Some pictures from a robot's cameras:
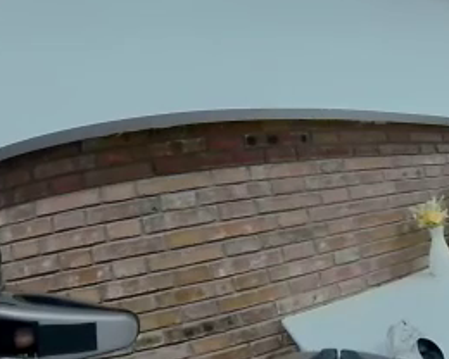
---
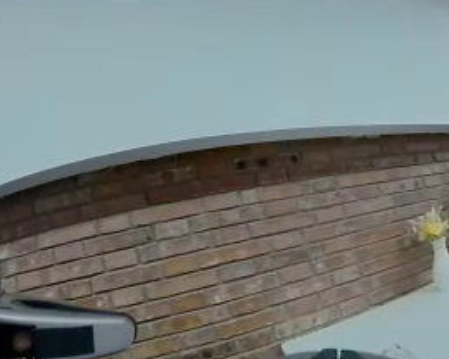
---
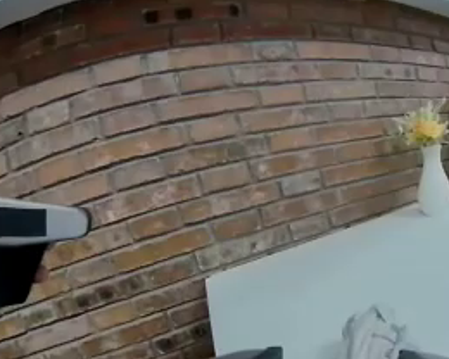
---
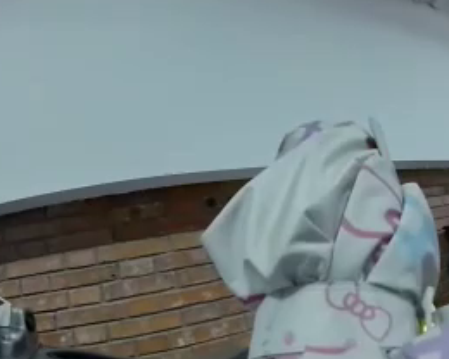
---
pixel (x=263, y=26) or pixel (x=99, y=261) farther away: Pixel (x=263, y=26)
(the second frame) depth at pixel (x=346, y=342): 0.58 meters
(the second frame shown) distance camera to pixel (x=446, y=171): 0.92 meters
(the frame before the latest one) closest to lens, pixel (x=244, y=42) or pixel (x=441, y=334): Pixel (x=441, y=334)
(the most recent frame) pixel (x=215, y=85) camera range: 0.95 meters
